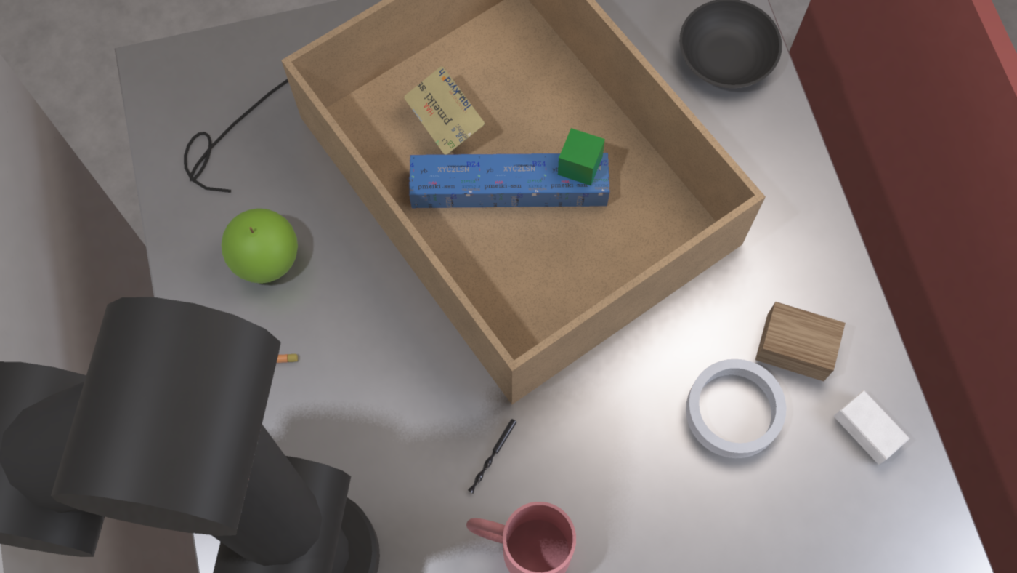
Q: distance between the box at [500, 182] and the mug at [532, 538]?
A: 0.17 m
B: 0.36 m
B

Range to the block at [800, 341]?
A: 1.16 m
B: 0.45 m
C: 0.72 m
A

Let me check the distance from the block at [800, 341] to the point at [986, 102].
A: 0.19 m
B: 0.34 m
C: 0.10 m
B

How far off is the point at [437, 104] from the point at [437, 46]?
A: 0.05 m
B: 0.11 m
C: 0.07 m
B

